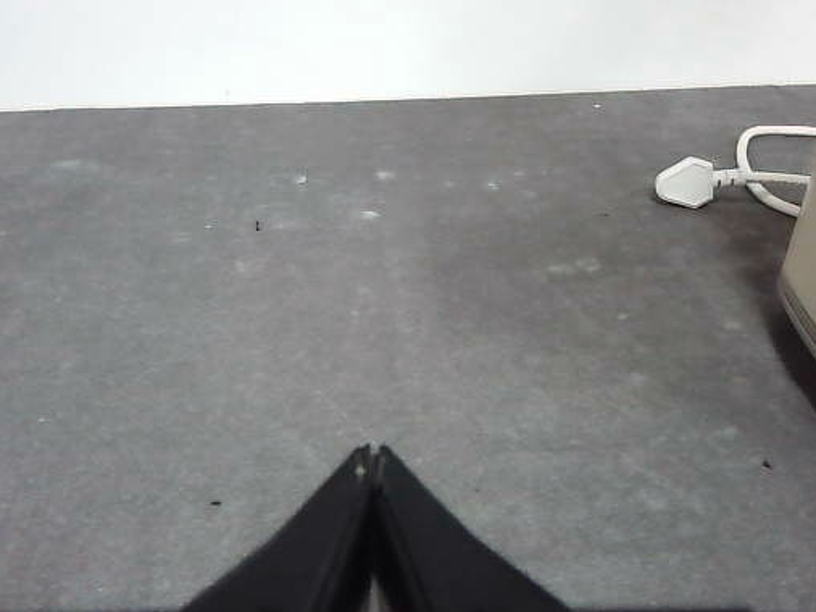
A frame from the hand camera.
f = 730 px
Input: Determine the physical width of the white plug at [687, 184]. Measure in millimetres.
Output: It's about 36 millimetres across.
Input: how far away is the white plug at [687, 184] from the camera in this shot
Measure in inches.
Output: Approximately 19.6 inches.
